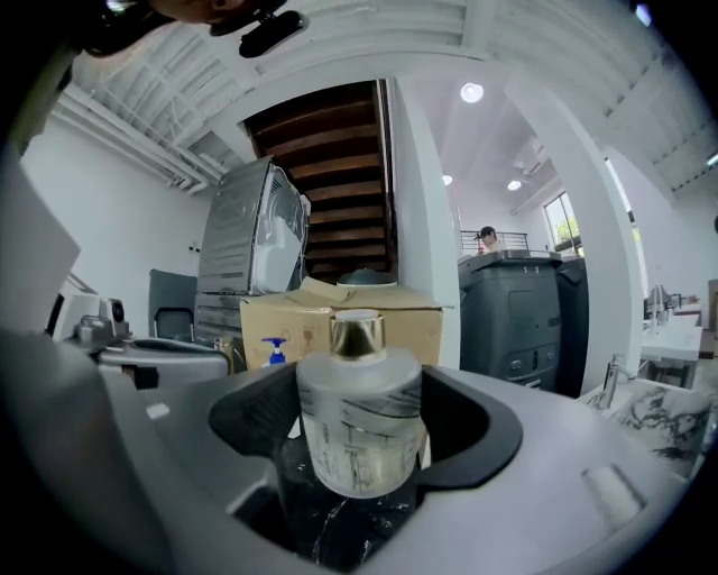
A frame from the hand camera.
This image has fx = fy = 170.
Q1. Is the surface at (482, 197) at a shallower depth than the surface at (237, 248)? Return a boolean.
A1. False

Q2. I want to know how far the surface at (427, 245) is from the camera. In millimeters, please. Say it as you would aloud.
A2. Five hundred ninety-four millimetres.

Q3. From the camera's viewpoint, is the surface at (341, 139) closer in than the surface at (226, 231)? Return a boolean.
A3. False

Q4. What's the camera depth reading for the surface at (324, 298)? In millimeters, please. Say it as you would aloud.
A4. Eight hundred sixty-one millimetres.

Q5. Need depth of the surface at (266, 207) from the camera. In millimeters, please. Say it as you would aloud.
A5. Eight hundred twelve millimetres.

